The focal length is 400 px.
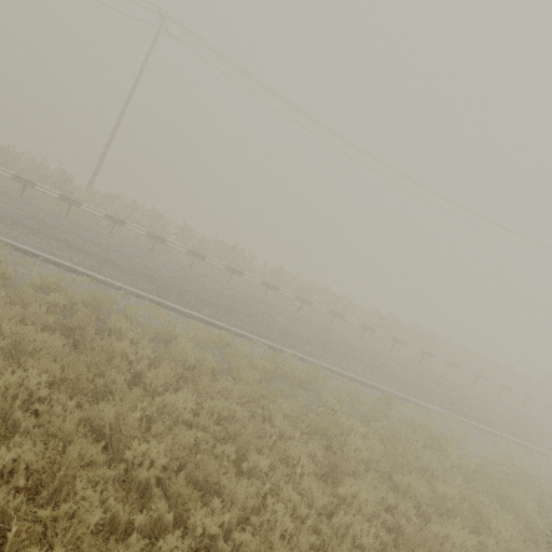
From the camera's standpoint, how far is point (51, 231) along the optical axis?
1403 centimetres

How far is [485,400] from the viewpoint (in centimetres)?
1998

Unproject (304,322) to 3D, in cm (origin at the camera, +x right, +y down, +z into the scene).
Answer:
(138, 220, 1871)

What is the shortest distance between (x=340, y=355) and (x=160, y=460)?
11013mm

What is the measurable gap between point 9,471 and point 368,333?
21813 millimetres

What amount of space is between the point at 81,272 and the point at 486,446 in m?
13.8

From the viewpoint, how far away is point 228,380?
8.96 meters

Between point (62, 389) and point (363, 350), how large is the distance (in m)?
14.4

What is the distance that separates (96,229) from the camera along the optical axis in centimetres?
1823

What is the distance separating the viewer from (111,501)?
453 cm

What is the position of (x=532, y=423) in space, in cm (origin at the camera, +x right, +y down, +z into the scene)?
(1302, 748, 1980)

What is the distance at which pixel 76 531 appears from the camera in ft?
13.0

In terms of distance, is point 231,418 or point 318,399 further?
point 318,399

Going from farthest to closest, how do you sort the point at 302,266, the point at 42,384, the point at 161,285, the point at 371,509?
the point at 302,266 > the point at 161,285 > the point at 371,509 > the point at 42,384

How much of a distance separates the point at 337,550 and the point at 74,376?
4.39 meters

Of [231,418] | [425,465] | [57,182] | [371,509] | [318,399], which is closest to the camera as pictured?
[371,509]

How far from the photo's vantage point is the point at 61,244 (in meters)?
13.1

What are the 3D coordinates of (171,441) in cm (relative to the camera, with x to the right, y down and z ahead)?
(-147, 235, 567)

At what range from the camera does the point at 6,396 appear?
5490 mm

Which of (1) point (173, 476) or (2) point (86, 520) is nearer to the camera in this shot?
(2) point (86, 520)

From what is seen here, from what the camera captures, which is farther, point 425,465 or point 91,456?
point 425,465

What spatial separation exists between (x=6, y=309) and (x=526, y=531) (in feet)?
36.6

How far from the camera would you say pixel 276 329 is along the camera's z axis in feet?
48.9
